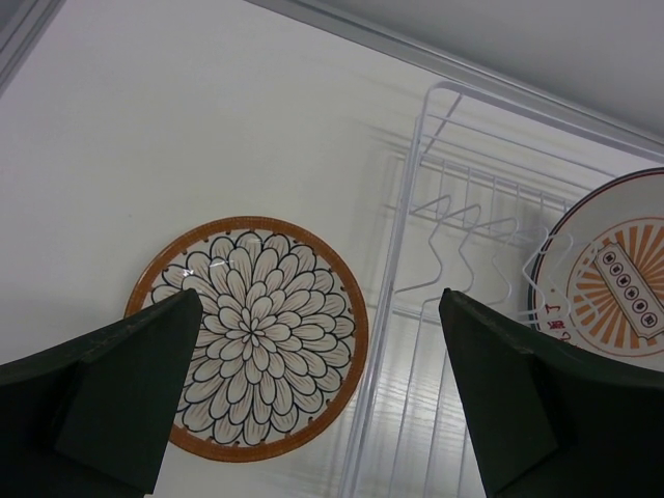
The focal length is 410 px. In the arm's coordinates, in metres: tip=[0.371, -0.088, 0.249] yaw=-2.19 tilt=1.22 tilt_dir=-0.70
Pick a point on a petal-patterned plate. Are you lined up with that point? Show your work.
Petal-patterned plate: pixel (280, 355)
Spot straight below the gripper: (268, 356)
Gap right in the image ~ 0.010 m
Gap up in the image ~ 0.001 m
Image right, in the arm's axes = (cos(yaw), sin(yaw)) = (cos(-2.19), sin(-2.19)) = (-0.580, -0.814)
Image up, in the arm's axes = (-sin(yaw), cos(yaw)) = (0.814, -0.580)
Move = gap right * image right + gap up * image up = 0.010 * (-0.580, -0.814) + 0.001 * (0.814, -0.580) = (-0.005, -0.009) m
Goal = tip + move = (0.371, -0.088) + (-0.005, -0.009) = (0.366, -0.097) m
Distance to move = sqrt((-0.005)**2 + (-0.009)**2) = 0.010 m
Lined up (within 0.02 m)? 0.010 < 0.02, so yes
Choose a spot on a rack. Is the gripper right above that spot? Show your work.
Rack: pixel (494, 171)
Spot straight below the gripper: (268, 356)
Gap right in the image ~ 0.256 m
Gap up in the image ~ 0.215 m
Image right, in the arm's axes = (cos(yaw), sin(yaw)) = (cos(-2.19), sin(-2.19)) = (-0.580, -0.814)
Image up, in the arm's axes = (-sin(yaw), cos(yaw)) = (0.814, -0.580)
Move = gap right * image right + gap up * image up = 0.256 * (-0.580, -0.814) + 0.215 * (0.814, -0.580) = (0.027, -0.333) m
Goal = tip + move = (0.371, -0.088) + (0.027, -0.333) = (0.398, -0.421) m
Distance to move = sqrt(0.027**2 + (-0.333)**2) = 0.334 m
Lined up (within 0.02 m)? 0.334 >= 0.02, so no
